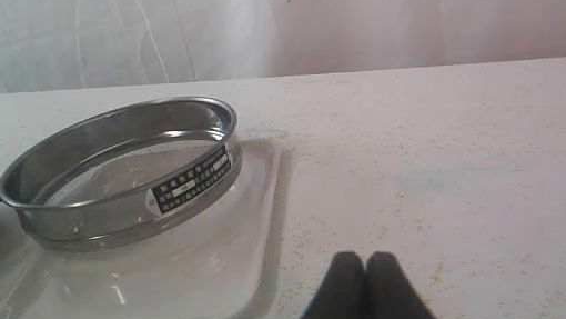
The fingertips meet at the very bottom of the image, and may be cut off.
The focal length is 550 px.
Should the end effector go left or right so it's aligned with the white tray at (191, 277)? Tell me briefly.
=> The white tray at (191, 277) lies to the gripper's left.
In the approach direction, what's the distance between the fingertips and the white tray at (191, 277)? Roughly is fine. Answer in a sentence.
=> Looking down the gripper's axis, the fingertips are behind the white tray at (191, 277) by 257mm.
